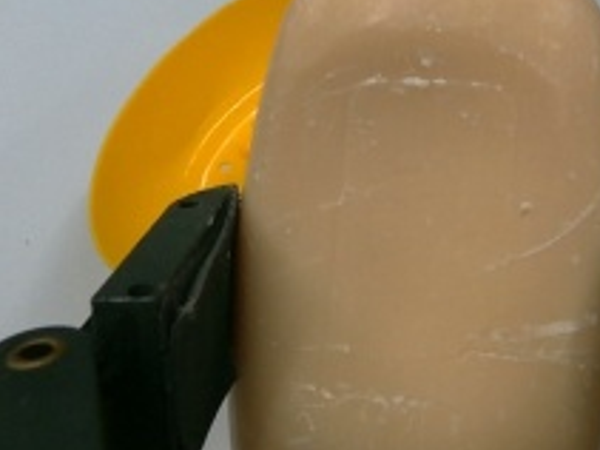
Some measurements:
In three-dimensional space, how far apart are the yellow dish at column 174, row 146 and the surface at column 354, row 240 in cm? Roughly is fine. around 14 cm
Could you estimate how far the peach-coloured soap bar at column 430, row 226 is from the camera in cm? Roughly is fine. around 8 cm
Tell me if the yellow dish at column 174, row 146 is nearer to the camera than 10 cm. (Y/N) N
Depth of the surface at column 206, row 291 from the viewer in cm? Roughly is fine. around 8 cm
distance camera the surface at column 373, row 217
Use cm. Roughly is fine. around 8 cm
